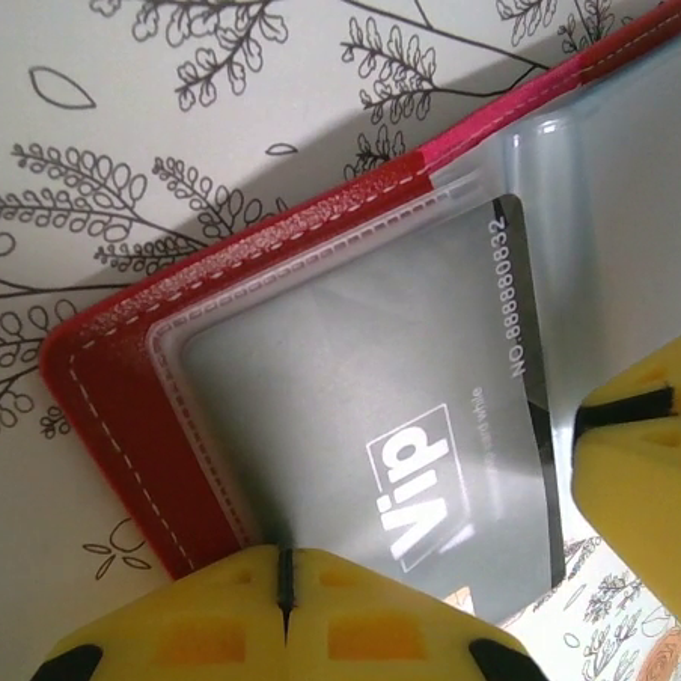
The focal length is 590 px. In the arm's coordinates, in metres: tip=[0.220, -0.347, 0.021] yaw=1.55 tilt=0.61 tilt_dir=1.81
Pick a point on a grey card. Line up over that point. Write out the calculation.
Grey card: at (389, 407)
Spot straight below the gripper: (262, 557)
Error right in the picture ~ 0.018 m
Error up in the picture ~ 0.026 m
Picture right, in the arm's axes = (cos(yaw), sin(yaw)) = (cos(1.55), sin(1.55)) = (0.021, 1.000)
Picture up, in the arm's axes = (-sin(yaw), cos(yaw)) = (-1.000, 0.021)
Move = error right * picture right + error up * picture up = 0.018 * (0.021, 1.000) + 0.026 * (-1.000, 0.021) = (-0.026, 0.019) m
New position = tip + move = (0.220, -0.347) + (-0.026, 0.019) = (0.194, -0.328) m
Distance to move = sqrt((-0.026)**2 + 0.019**2) = 0.032 m
Lined up before moving (within 0.02 m)? 0.032 >= 0.02, so no
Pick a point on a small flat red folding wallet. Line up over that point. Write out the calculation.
Small flat red folding wallet: at (110, 407)
Spot straight below the gripper: (262, 557)
Error right in the picture ~ -0.025 m
Error up in the picture ~ 0.034 m
Picture right, in the arm's axes = (cos(yaw), sin(yaw)) = (cos(1.55), sin(1.55)) = (0.021, 1.000)
Picture up, in the arm's axes = (-sin(yaw), cos(yaw)) = (-1.000, 0.021)
Move = error right * picture right + error up * picture up = -0.025 * (0.021, 1.000) + 0.034 * (-1.000, 0.021) = (-0.035, -0.024) m
New position = tip + move = (0.220, -0.347) + (-0.035, -0.024) = (0.185, -0.371) m
Distance to move = sqrt((-0.035)**2 + (-0.024)**2) = 0.042 m
Lined up before moving (within 0.02 m)? 0.042 >= 0.02, so no
